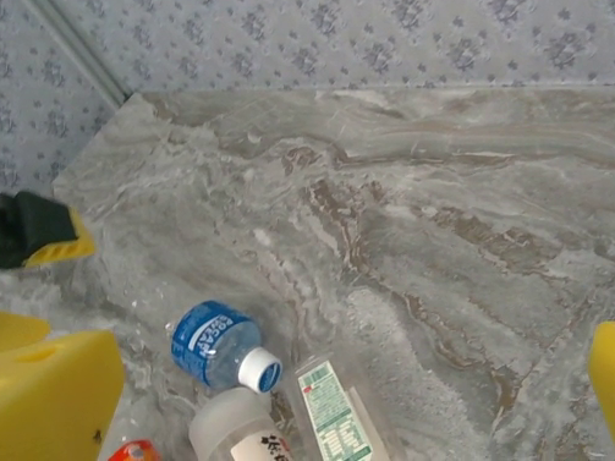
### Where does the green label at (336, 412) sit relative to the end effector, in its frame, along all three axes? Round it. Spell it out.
zero inches to the left, eight inches down, six inches forward

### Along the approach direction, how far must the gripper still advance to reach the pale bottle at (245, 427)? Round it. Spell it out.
six inches

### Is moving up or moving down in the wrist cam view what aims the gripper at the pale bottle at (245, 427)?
down

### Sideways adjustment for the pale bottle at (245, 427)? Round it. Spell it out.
three inches to the left

